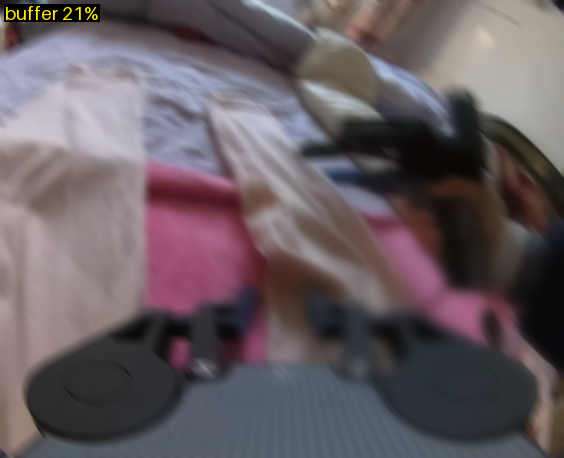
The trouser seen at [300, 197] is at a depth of 219 mm.
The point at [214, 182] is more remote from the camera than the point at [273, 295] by 37 mm.
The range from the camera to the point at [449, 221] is 195 mm.
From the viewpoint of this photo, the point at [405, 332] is 76 mm away.
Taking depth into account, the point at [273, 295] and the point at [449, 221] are 161 mm apart.
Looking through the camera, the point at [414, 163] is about 203 mm away.
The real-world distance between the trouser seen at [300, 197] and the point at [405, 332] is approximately 157 mm.
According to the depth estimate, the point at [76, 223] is 113 mm from the camera.
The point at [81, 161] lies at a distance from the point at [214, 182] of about 103 mm.
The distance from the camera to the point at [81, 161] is 134 mm.
